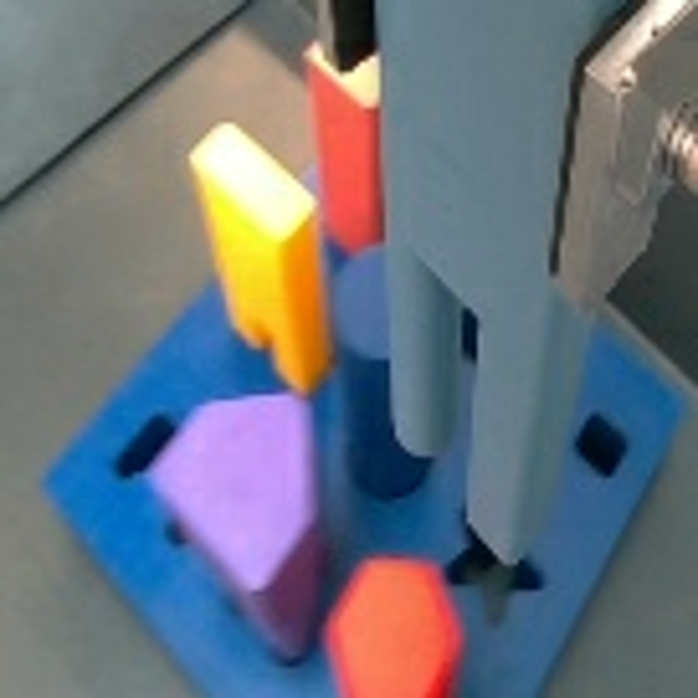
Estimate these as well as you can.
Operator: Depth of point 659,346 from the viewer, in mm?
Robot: About 463 mm.
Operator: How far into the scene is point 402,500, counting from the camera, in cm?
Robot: 38.8 cm.
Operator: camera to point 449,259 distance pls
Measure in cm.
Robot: It's roughly 16.6 cm from the lens.
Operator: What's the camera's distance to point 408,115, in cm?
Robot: Point 408,115 sits about 15.4 cm away.
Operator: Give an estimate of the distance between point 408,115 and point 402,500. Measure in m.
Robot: Just about 0.250 m.
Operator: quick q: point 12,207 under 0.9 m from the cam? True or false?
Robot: True
